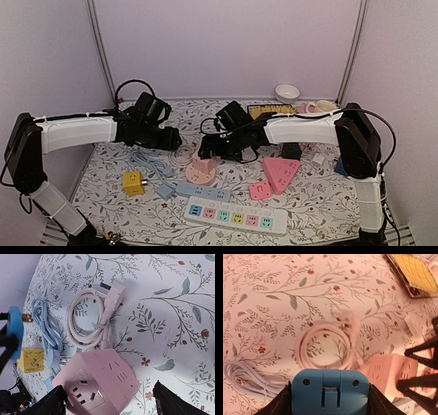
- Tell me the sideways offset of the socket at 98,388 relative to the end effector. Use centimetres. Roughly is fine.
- Left: 1 centimeter.
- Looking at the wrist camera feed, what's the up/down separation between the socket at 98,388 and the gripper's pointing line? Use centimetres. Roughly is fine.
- Up: 2 centimeters.
